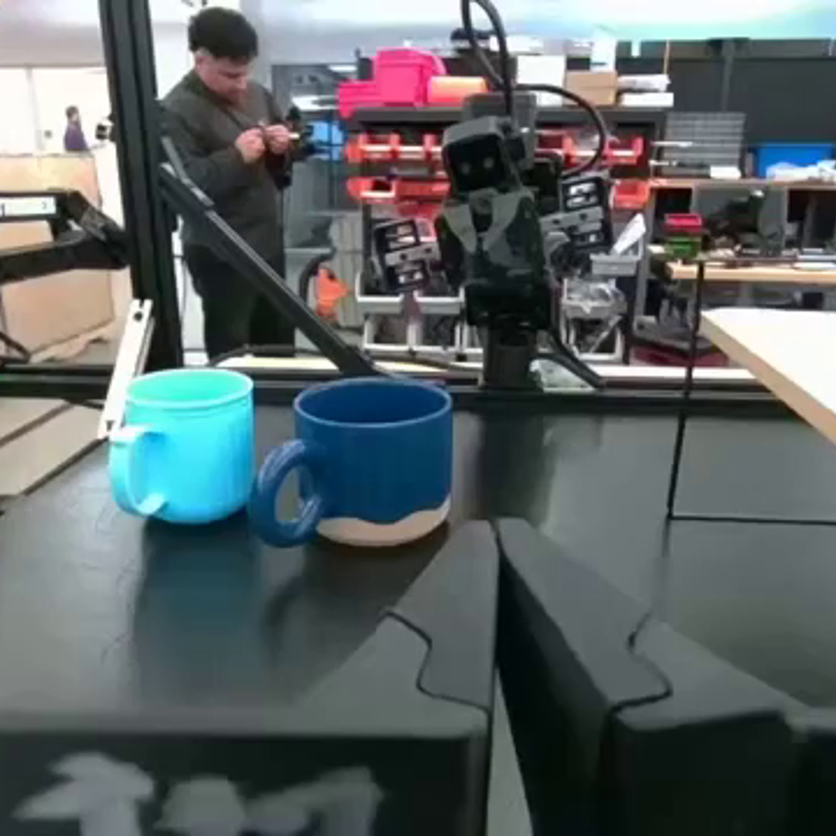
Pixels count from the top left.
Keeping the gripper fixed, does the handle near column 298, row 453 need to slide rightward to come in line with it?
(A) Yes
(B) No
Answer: A
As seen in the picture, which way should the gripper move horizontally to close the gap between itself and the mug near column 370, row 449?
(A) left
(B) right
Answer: A
